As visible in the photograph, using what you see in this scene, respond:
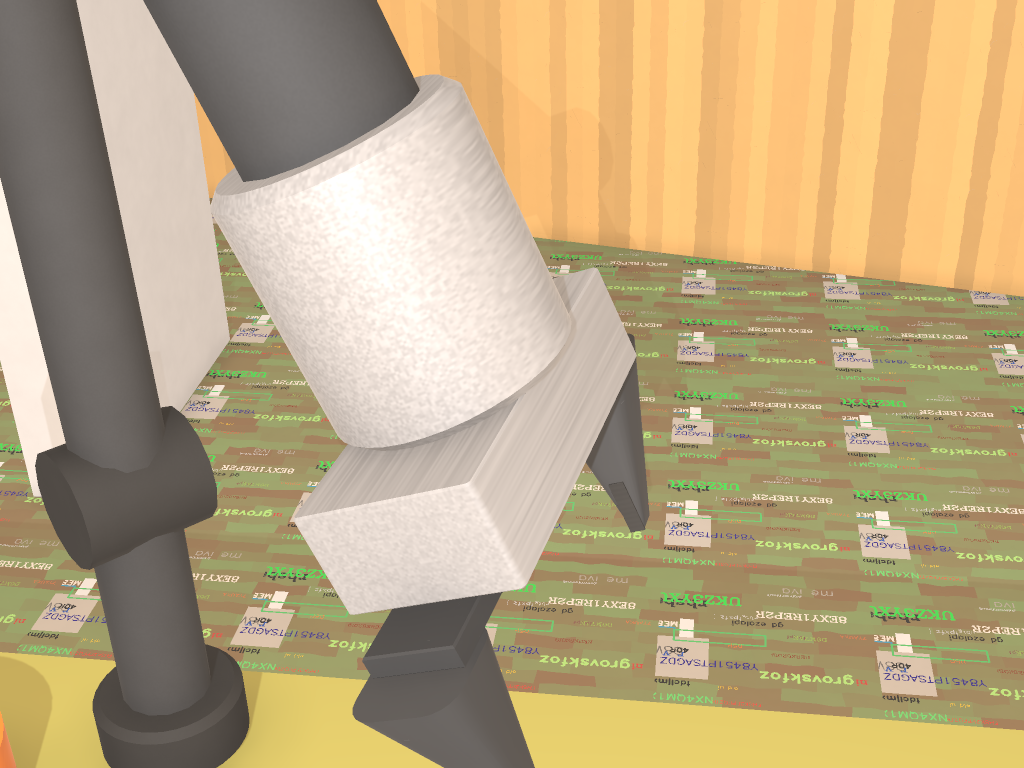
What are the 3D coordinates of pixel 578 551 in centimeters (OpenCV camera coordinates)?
(10.1, 25.5, 204.1)

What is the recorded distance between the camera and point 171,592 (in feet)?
2.088

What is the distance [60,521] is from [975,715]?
1.406 metres

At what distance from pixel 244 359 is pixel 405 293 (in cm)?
238.5

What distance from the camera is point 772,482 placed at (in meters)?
2.190

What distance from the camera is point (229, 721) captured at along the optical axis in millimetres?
674

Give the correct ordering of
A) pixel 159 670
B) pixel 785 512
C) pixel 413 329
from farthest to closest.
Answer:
pixel 785 512 → pixel 159 670 → pixel 413 329

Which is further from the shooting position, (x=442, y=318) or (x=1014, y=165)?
(x=1014, y=165)

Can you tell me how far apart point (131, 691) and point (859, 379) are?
200.3 cm

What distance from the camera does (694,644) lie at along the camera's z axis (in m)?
1.848

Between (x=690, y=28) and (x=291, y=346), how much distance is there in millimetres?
2574

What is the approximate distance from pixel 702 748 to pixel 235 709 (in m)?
0.238

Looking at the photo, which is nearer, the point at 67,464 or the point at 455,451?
the point at 455,451

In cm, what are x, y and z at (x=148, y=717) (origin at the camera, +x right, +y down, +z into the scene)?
(-18.0, 16.5, 66.4)

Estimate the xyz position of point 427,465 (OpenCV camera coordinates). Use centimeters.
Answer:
(-1.8, 1.8, 28.8)

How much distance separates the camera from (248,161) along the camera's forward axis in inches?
11.10

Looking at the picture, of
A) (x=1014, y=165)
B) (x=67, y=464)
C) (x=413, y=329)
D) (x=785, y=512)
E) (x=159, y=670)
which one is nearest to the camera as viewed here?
(x=413, y=329)

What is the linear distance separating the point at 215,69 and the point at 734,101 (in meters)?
2.612

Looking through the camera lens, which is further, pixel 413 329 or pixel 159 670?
pixel 159 670

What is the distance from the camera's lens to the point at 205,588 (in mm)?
1987

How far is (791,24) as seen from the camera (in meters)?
2.662

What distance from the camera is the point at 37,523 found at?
84.44 inches

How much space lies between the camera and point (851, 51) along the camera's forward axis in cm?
264.6
